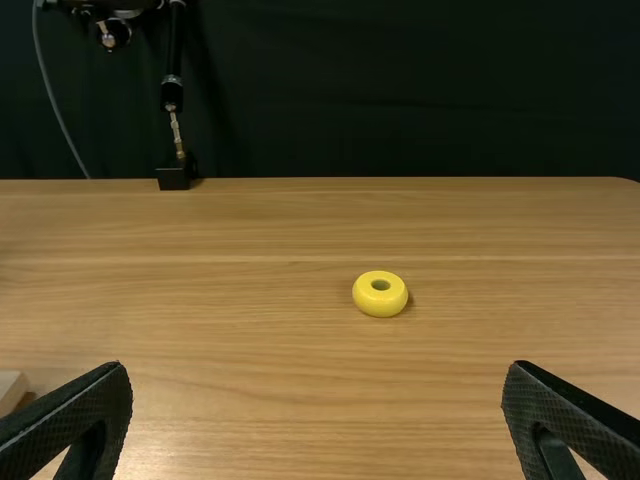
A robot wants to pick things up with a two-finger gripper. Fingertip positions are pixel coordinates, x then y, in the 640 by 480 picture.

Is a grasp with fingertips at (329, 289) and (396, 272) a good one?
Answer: No

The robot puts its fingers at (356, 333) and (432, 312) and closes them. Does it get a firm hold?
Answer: No

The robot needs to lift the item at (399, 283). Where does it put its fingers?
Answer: [[340, 295], [418, 304]]

